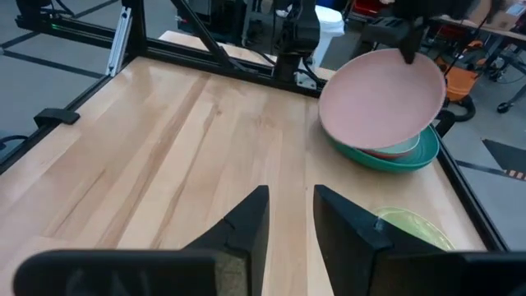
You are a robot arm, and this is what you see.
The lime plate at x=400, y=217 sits 40 cm from the gripper's fingertips.
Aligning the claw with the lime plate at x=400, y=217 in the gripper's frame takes 21 cm right and 20 cm down.
